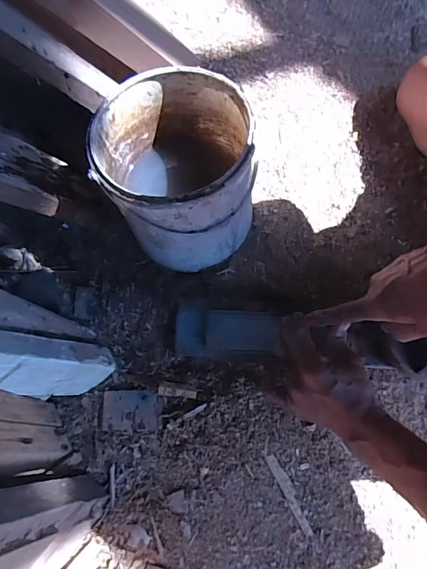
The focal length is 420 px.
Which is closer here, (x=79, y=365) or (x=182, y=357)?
(x=79, y=365)

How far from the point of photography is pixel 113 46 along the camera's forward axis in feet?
1.621

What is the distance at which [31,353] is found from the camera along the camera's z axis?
1.443ft

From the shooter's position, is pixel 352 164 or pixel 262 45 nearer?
pixel 352 164

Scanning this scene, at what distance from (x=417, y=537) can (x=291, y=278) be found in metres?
0.355

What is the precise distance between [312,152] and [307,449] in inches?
17.20

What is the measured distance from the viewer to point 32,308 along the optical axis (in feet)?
1.493

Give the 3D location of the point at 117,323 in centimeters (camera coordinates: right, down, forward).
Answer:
(-13.4, 5.4, 58.1)

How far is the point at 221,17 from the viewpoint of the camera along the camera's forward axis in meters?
0.724

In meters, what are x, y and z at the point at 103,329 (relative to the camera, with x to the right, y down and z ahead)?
(-0.152, 0.063, 0.579)

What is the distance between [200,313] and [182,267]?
0.243 feet

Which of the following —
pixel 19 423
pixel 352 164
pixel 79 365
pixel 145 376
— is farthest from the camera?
pixel 352 164

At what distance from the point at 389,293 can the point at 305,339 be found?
10.4 cm

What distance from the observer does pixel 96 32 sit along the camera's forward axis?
1.544ft

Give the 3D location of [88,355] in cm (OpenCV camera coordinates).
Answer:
(-15.6, 8.8, 52.1)

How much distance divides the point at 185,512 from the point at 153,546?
5.4 cm

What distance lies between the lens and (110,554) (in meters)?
0.506

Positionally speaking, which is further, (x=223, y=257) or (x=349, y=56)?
(x=349, y=56)

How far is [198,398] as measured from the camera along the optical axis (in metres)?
0.545

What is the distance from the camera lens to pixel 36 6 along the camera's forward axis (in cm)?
42.1

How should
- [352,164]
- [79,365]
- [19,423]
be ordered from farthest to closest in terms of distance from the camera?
1. [352,164]
2. [79,365]
3. [19,423]

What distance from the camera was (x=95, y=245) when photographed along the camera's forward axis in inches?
23.96

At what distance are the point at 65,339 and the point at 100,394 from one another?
0.093m
